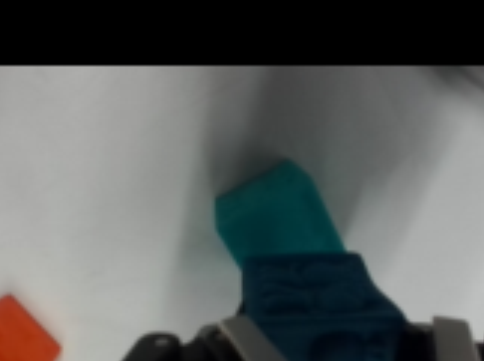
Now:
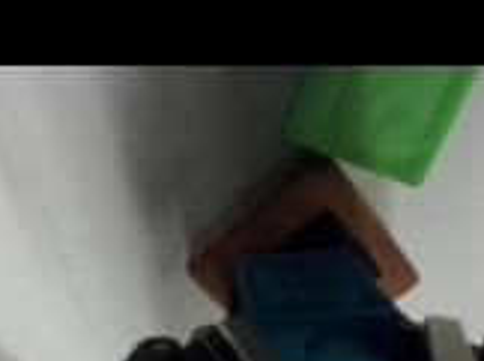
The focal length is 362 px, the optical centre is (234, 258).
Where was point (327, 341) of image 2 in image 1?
moved
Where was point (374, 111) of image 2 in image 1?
out of view
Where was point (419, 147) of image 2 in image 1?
out of view
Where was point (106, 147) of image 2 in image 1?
out of view
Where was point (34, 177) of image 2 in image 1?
out of view
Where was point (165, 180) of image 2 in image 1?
out of view
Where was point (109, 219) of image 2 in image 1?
out of view
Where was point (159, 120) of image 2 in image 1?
out of view
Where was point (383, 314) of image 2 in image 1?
on the gripper
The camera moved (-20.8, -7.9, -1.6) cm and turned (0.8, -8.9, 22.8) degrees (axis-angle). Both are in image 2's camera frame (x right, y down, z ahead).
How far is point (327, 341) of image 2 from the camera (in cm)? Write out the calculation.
Match in image 1: it moved, so can't triangulate
Depth by eye ≈ 12.4 cm
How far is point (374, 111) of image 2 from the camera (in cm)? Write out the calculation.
Match in image 1: out of view, so can't triangulate
Depth by eye ≈ 14.5 cm
